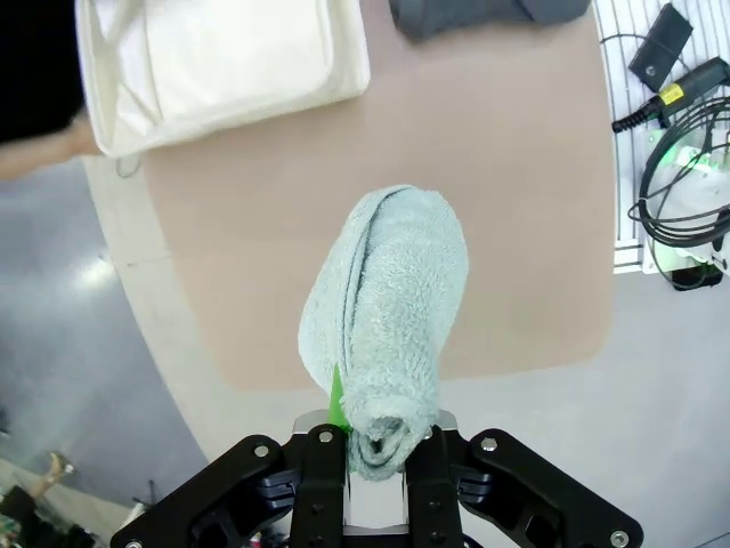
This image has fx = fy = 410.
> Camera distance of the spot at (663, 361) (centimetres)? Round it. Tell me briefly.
In camera coordinates, the spot at (663, 361) has a depth of 137 centimetres.
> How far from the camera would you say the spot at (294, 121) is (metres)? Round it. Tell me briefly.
The estimated depth of the spot at (294, 121) from the camera is 0.45 metres.
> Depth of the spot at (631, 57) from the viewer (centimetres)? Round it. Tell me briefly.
From where the picture was taken, the spot at (631, 57) is about 47 centimetres away.
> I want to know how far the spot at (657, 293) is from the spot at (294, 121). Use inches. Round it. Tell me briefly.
The spot at (657, 293) and the spot at (294, 121) sit about 57 inches from each other.
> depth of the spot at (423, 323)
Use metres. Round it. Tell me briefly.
In camera coordinates, the spot at (423, 323) has a depth of 0.14 metres.
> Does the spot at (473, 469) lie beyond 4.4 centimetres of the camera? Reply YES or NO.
YES
